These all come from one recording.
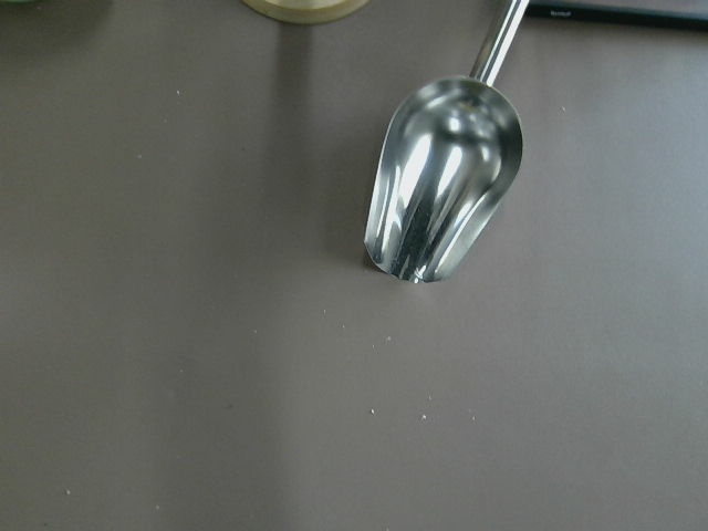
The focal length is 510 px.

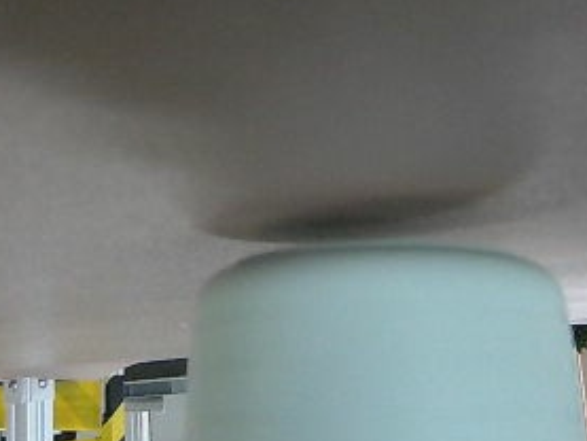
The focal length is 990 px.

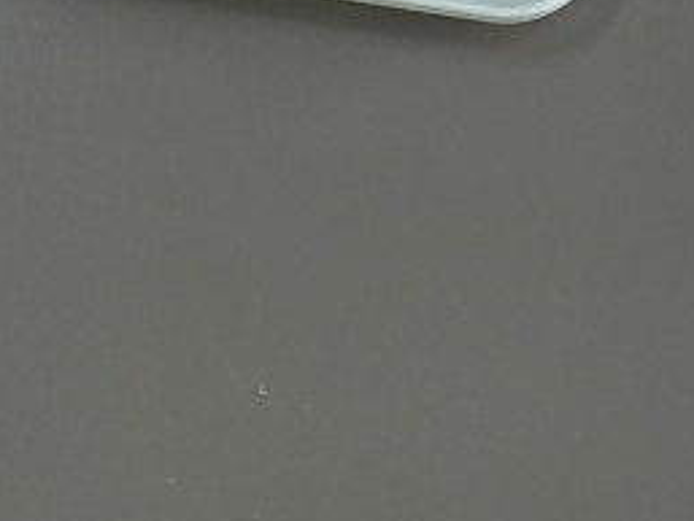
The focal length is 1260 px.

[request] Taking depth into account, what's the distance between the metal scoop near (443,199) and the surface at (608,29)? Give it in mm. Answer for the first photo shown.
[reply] It comes to 203 mm.
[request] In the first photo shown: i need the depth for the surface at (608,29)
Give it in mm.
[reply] Looks like 412 mm.
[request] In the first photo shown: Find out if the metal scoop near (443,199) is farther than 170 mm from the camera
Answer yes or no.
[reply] yes
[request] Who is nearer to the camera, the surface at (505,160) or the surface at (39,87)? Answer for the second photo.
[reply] The surface at (39,87) is the nearer one.
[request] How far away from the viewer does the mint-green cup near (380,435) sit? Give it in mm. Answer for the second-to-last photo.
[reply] 111 mm from the camera.
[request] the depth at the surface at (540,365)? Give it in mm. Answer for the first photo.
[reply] The surface at (540,365) sits about 395 mm away.
